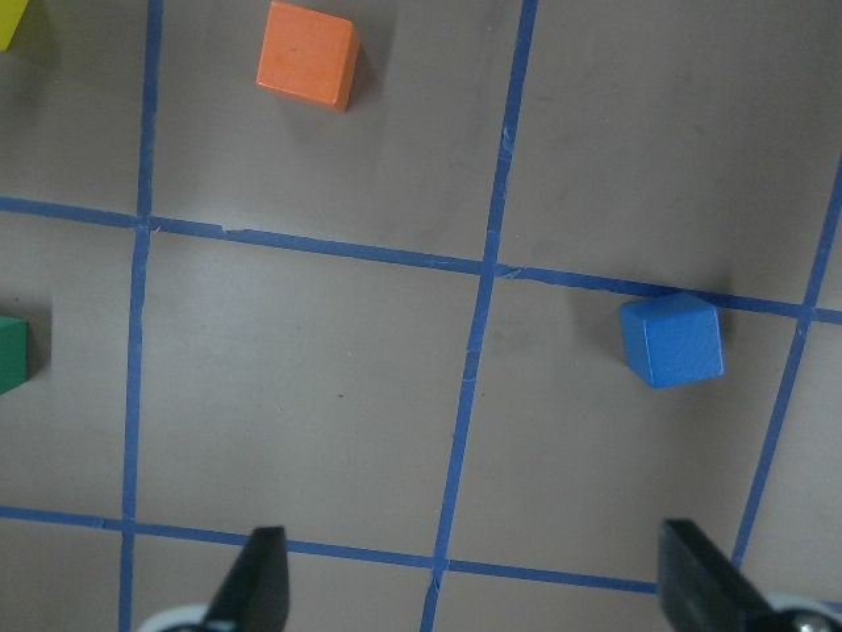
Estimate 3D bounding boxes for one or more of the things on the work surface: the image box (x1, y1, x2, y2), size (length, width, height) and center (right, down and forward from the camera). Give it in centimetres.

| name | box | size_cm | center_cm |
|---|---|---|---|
| blue cube | [621, 294, 725, 388] | [5.3, 5.3, 5.1] | [16.9, 1.4, 42.4] |

